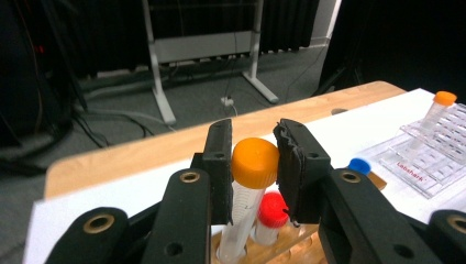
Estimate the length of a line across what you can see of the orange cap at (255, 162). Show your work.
Actual size ≈ 2.1 cm
Opposite edges: (255, 138), (255, 188)
Size in pixels = 188 − 138 = 50 px
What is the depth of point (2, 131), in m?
1.058
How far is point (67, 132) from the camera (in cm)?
133.9
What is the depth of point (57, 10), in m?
1.581
